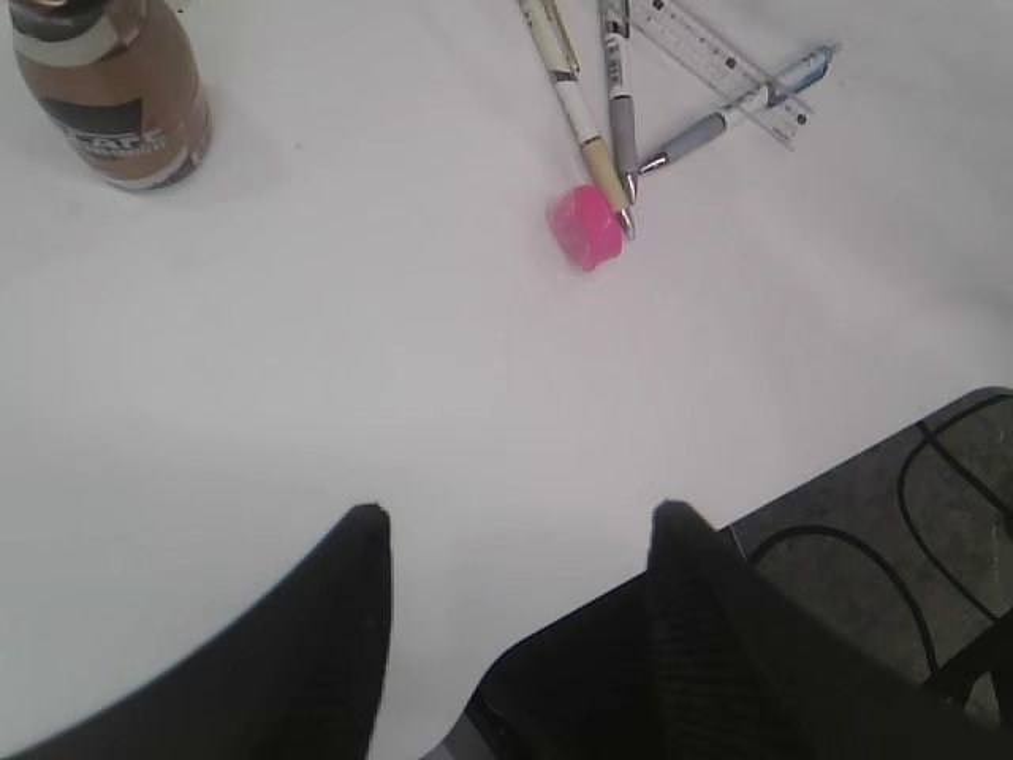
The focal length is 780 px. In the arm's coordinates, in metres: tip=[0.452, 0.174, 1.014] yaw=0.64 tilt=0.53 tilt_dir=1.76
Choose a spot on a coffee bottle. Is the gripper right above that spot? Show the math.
Coffee bottle: at (106, 64)
Going straight down, the gripper lands at: (383, 472)
Offset right in the image ≈ -0.099 m
Offset up in the image ≈ 0.135 m
Image right, in the arm's axes = (cos(yaw), sin(yaw)) = (cos(0.64), sin(0.64)) = (0.802, 0.597)
Image up, in the arm's axes = (-sin(yaw), cos(yaw)) = (-0.597, 0.802)
Move = offset right · image right + offset up · image up = -0.099 · (0.802, 0.597) + 0.135 · (-0.597, 0.802) = (-0.160, 0.049) m
Goal = tip + move = (0.452, 0.174) + (-0.160, 0.049) = (0.292, 0.223) m
Distance to move = √((-0.160)² + 0.049²) = 0.167 m
Lined up (within 0.02 m)? 0.167 ≥ 0.02, so no
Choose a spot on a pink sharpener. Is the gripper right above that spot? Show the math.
Pink sharpener: at (581, 220)
Going straight down, the gripper lands at: (383, 472)
Offset right in the image ≈ 0.086 m
Offset up in the image ≈ 0.118 m
Image right, in the arm's axes = (cos(yaw), sin(yaw)) = (cos(0.64), sin(0.64)) = (0.802, 0.597)
Image up, in the arm's axes = (-sin(yaw), cos(yaw)) = (-0.597, 0.802)
Move = offset right · image right + offset up · image up = 0.086 · (0.802, 0.597) + 0.118 · (-0.597, 0.802) = (-0.001, 0.146) m
Goal = tip + move = (0.452, 0.174) + (-0.001, 0.146) = (0.451, 0.320) m
Distance to move = √((-0.001)² + 0.146²) = 0.146 m
Lined up (within 0.02 m)? 0.146 ≥ 0.02, so no
